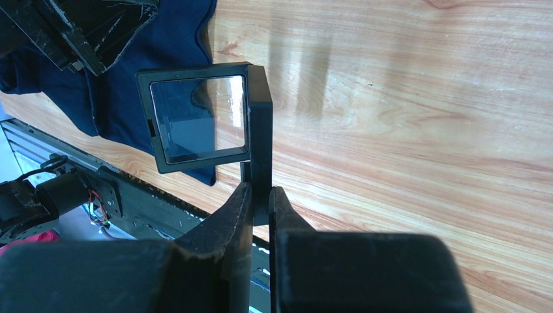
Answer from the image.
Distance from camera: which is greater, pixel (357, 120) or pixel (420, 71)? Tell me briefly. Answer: Farther: pixel (357, 120)
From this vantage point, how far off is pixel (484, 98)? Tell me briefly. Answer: 6.6 inches.
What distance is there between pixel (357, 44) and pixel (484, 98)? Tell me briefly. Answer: 3.4 inches
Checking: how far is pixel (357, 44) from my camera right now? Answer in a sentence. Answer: Its depth is about 7.6 inches.
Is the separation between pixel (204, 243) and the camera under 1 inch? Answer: nope
